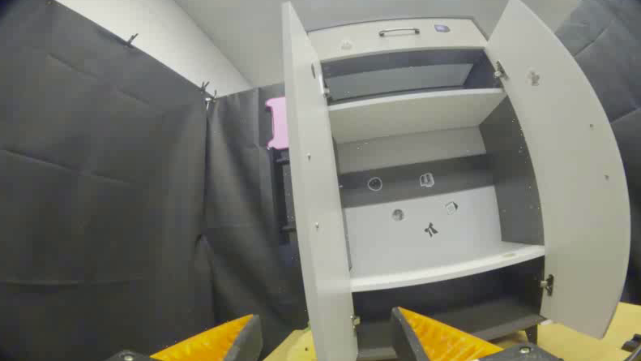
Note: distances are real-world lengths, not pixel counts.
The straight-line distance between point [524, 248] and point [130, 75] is 163.6 centimetres.
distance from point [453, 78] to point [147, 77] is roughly 134.1 centimetres
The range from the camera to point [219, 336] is 10.4 centimetres.
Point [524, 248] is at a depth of 48.9 centimetres.
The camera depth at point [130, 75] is 86.9 centimetres.
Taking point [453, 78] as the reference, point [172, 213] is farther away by 27.0 centimetres.
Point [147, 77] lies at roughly 99.6 centimetres from the camera.
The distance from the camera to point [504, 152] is 63.0 centimetres.
